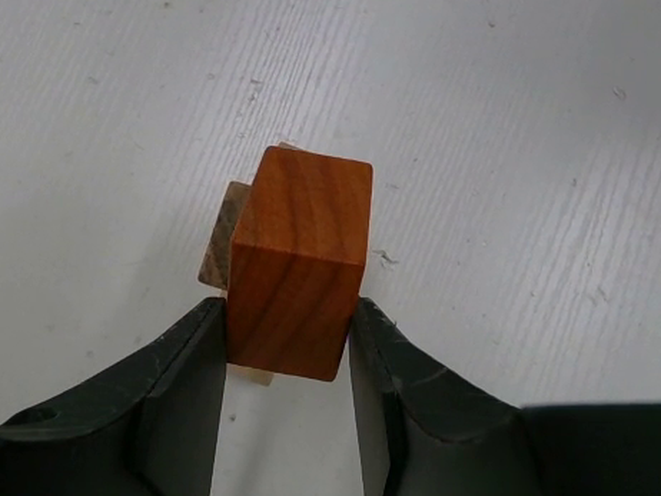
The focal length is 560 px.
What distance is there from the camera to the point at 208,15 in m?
0.233

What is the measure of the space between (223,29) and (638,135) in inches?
7.00

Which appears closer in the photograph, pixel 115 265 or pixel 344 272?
pixel 344 272

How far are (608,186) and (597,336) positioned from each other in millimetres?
61

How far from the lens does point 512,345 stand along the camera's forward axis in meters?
0.225

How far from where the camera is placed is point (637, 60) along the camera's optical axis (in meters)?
0.237

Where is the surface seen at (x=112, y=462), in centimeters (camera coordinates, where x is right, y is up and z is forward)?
(-2.5, -2.4, 6.2)

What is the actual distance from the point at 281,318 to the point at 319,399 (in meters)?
0.097

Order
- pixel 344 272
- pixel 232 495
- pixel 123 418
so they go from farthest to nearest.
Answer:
pixel 232 495, pixel 344 272, pixel 123 418

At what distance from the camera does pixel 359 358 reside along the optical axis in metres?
0.113

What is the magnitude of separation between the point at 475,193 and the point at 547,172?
31 millimetres

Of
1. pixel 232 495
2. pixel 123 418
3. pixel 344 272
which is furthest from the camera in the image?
pixel 232 495

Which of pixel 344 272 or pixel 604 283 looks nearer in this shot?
pixel 344 272

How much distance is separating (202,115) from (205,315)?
0.413ft

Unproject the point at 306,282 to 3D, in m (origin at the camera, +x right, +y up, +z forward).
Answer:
(-0.005, -0.008, 0.126)

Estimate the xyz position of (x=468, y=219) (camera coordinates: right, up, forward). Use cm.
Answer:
(5.6, 1.2, 22.9)

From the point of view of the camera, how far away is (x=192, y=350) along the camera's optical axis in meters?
0.104

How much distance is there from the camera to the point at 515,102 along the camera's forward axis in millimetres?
234

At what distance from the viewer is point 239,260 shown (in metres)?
0.124

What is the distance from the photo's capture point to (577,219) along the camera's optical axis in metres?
0.231

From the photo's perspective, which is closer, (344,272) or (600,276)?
(344,272)

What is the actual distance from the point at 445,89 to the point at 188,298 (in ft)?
0.445

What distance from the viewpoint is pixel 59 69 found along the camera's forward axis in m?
0.229
